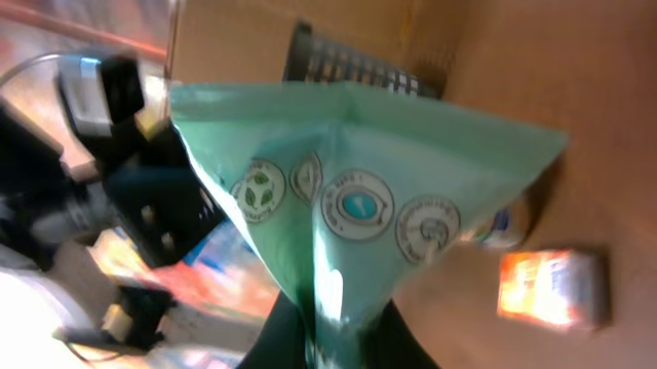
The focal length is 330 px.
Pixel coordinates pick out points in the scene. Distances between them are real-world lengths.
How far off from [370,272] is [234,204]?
0.107ft

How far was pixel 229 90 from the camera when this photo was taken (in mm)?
78

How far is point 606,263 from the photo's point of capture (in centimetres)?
24.9

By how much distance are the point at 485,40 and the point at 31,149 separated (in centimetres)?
54.3

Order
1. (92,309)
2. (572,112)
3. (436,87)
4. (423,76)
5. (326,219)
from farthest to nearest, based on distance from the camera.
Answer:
(423,76), (436,87), (92,309), (572,112), (326,219)

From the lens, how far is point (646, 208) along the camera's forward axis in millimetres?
231

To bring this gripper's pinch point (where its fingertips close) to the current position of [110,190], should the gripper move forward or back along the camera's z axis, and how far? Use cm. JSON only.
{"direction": "forward", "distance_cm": 8.7}

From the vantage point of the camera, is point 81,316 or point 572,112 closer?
point 572,112

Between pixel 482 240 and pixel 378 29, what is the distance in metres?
0.74

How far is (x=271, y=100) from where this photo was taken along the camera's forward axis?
7.6 centimetres

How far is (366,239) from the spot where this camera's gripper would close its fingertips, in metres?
0.04

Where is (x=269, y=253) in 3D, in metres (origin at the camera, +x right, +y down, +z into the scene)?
(-0.012, 0.016, 0.073)

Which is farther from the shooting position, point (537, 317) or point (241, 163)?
point (537, 317)

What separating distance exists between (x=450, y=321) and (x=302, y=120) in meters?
0.42

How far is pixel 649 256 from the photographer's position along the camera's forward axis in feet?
0.73

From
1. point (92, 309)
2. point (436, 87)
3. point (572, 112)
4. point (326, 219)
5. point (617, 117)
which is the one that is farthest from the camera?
point (436, 87)

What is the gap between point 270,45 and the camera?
0.91m

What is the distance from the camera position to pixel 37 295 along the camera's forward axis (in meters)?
0.33

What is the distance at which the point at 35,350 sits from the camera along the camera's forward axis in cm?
41.4

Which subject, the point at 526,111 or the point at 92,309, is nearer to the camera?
the point at 526,111

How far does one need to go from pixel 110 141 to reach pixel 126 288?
0.34 m

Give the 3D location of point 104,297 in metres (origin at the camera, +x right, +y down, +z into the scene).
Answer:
(-0.280, 0.146, 0.418)

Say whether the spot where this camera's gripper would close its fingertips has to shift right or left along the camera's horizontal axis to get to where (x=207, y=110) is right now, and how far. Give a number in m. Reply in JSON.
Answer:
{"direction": "left", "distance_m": 0.027}

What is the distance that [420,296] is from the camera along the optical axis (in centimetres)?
50.7

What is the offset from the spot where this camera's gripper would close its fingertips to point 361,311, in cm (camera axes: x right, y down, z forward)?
(0.8, -0.8, -2.5)

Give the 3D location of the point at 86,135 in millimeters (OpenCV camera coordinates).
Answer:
(-154, -30, 212)
